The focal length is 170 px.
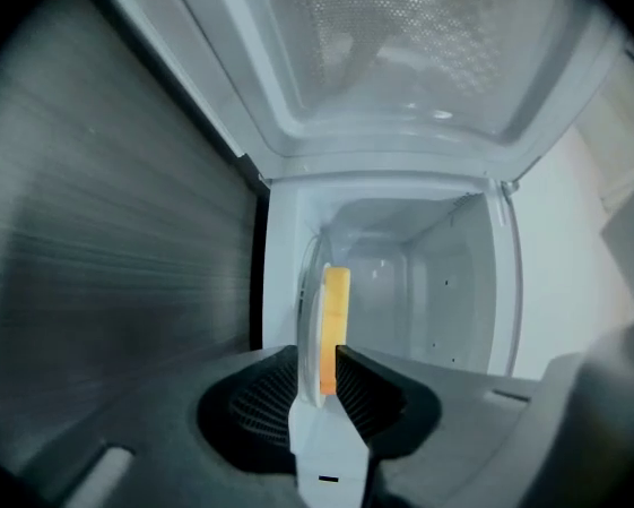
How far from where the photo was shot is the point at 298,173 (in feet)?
0.47

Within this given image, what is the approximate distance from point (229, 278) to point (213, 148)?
10.5 centimetres

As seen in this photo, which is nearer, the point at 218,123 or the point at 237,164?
the point at 218,123

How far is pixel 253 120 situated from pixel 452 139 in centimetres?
13.7

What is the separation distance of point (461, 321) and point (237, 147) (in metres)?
0.32

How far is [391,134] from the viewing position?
0.10 meters

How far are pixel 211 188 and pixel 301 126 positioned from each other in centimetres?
7.9

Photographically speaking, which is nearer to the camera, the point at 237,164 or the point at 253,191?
the point at 237,164

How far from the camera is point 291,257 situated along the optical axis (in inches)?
5.85

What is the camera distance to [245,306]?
0.15 metres

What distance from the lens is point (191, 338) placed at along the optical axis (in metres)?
0.09

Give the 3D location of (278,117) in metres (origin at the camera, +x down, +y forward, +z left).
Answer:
(-0.088, 0.092, 0.025)

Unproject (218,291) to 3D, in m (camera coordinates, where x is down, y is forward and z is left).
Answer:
(0.029, 0.121, 0.077)

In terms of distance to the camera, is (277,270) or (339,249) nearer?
(277,270)

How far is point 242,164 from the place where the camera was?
0.13 m

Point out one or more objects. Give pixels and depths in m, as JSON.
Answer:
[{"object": "microwave", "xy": [432, 284], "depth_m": 0.271}]

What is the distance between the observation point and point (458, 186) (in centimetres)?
12.6

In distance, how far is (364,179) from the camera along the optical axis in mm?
142
